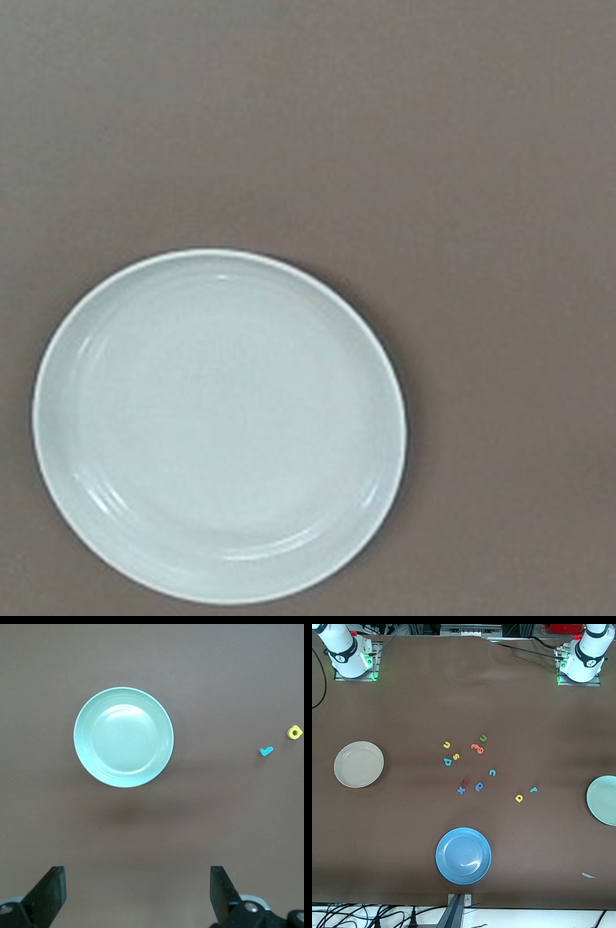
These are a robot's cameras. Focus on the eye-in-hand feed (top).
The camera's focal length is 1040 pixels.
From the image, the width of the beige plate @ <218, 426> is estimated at 20 centimetres.
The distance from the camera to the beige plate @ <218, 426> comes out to 57 centimetres.
